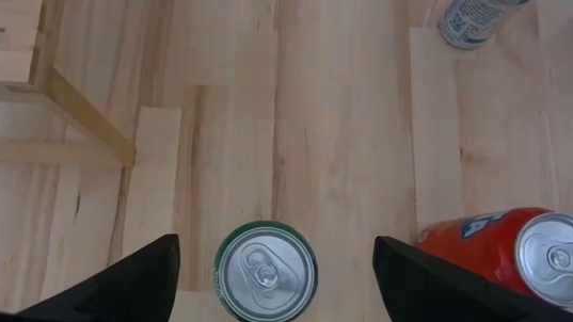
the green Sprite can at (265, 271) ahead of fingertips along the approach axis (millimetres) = 73
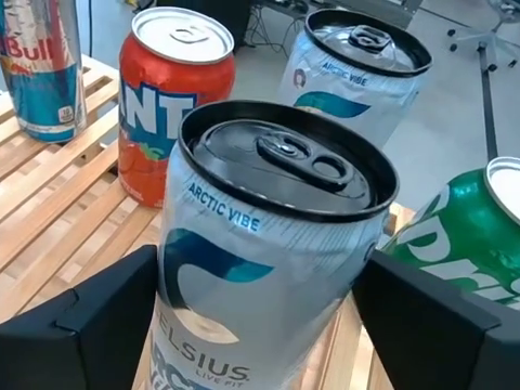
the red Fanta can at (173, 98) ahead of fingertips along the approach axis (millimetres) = 91
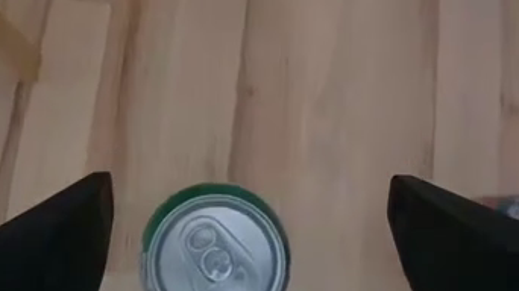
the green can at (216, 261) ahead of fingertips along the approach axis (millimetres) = 65
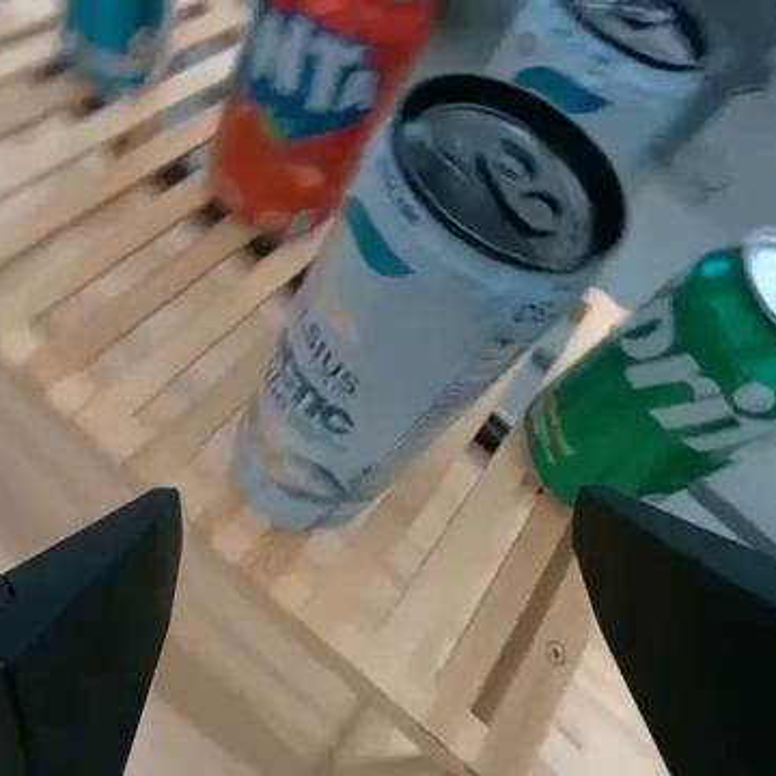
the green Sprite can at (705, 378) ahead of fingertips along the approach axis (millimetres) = 114
